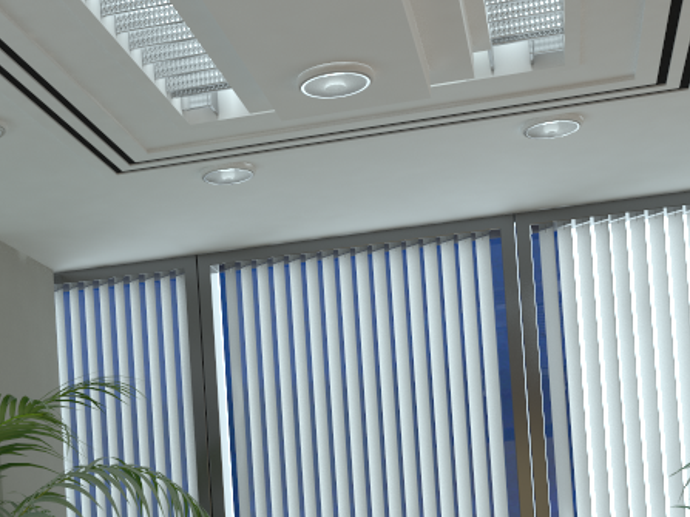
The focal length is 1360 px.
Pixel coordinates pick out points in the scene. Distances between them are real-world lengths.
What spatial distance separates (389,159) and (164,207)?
1014 mm

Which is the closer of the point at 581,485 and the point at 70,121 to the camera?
the point at 70,121

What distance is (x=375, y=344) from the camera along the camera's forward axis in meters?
6.70

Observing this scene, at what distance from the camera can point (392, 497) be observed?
649cm

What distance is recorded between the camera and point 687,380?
6.39 metres

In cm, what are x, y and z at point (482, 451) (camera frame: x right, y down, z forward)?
(65, 90, 646)

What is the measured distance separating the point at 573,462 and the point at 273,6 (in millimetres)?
3472

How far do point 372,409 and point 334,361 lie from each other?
0.30 meters

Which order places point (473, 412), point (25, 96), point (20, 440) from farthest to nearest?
point (473, 412), point (20, 440), point (25, 96)

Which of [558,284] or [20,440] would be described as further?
[558,284]

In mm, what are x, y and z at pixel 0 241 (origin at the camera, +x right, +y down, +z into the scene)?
(-1561, -91, 6201)

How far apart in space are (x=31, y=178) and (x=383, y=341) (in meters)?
2.04

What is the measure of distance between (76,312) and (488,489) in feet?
7.41

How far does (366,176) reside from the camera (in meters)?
5.78

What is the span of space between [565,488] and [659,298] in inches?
37.5

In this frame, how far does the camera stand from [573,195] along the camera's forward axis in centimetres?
636

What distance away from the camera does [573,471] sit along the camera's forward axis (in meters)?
6.43

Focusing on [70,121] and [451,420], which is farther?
[451,420]

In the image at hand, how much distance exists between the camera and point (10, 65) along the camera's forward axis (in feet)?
13.8

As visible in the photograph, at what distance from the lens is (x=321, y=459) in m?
6.59

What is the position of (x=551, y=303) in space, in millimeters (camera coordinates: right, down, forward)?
(951, 220, 6565)

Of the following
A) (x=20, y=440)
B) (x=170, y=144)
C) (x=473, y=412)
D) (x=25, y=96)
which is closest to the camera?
(x=25, y=96)

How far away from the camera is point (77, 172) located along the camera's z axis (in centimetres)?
534
